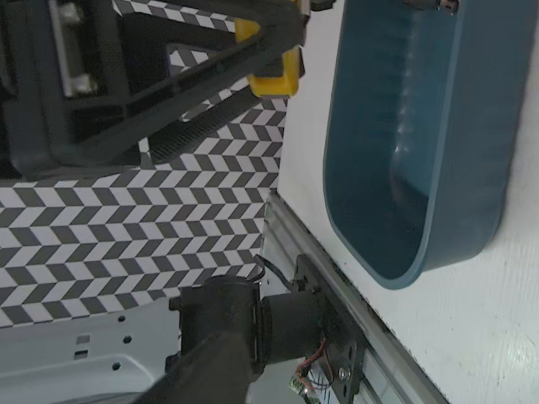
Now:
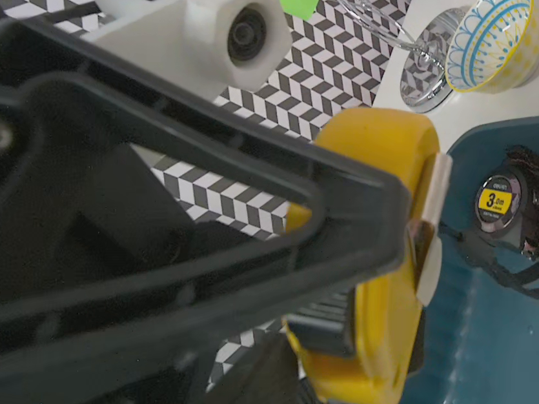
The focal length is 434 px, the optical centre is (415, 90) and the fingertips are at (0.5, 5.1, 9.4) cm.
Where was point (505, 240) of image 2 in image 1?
out of view
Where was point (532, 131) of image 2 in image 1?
out of view
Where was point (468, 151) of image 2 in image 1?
out of view
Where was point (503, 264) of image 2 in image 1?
[432, 25]
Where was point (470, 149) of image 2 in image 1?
out of view
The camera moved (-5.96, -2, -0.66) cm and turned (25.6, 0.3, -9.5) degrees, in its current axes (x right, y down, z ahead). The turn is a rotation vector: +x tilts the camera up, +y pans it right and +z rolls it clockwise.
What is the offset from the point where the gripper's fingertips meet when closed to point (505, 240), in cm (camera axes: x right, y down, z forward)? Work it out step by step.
Match in image 1: out of view, so can't triangulate
Depth by eye: about 30.7 cm
Right of the camera: about 6.3 cm
Down from the camera: about 9.9 cm
From the fingertips = (right, down, depth) - fingertips = (6.3, 9.9, 30.7) - (0.5, 5.1, 9.4) = (5.8, 4.8, 21.3) cm
Between the fingers? no
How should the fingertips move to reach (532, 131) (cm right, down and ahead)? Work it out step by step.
Match in image 1: out of view, so can't triangulate
Depth by eye: about 28.5 cm
Right of the camera: about 7.6 cm
Down from the camera: about 2.5 cm
From the fingertips = (right, down, depth) - fingertips = (7.6, 2.5, 28.5) - (0.5, 5.1, 9.4) = (7.1, -2.6, 19.1) cm
Between the fingers? no
